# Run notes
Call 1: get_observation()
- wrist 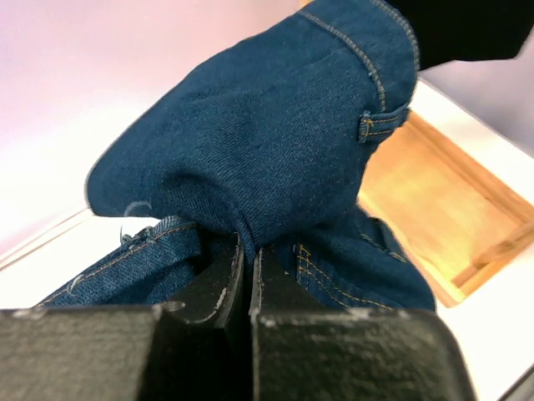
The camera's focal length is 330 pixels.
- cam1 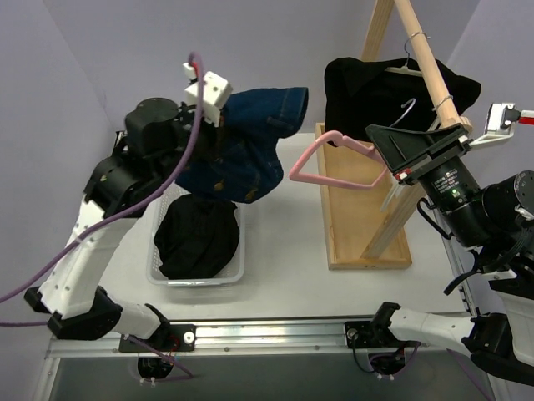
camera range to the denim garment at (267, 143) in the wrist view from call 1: 12.9 cm
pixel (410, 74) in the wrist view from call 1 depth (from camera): 15.1 cm
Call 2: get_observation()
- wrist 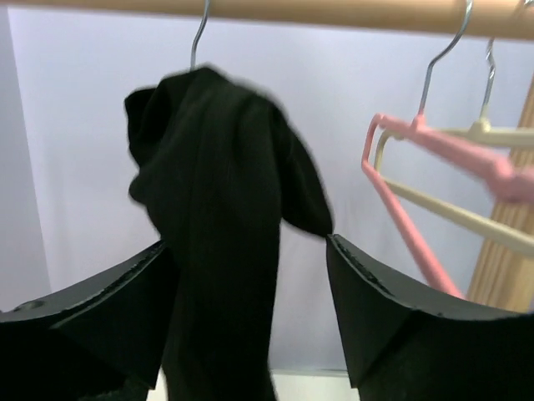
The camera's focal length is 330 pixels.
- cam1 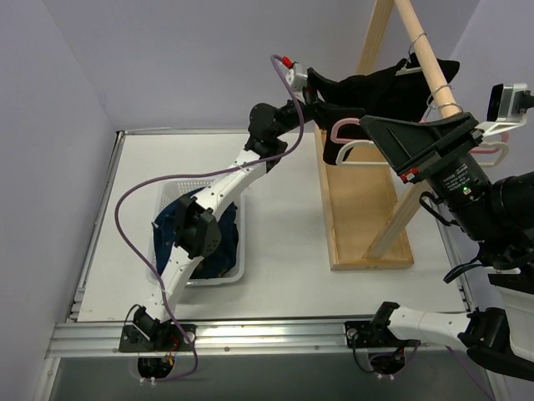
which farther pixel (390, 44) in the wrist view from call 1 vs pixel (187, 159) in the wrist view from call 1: Pixel (390, 44) in the wrist view from call 1
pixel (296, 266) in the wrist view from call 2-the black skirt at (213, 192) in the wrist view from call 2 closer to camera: The black skirt at (213, 192) in the wrist view from call 2
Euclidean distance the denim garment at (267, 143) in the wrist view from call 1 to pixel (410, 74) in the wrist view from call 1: 8.0 cm
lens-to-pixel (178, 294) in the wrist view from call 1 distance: 8.3 cm
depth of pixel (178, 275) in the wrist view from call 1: 12.2 cm
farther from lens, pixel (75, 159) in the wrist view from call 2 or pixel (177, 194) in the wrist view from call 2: Pixel (75, 159) in the wrist view from call 2
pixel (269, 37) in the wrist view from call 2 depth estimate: 48.7 cm
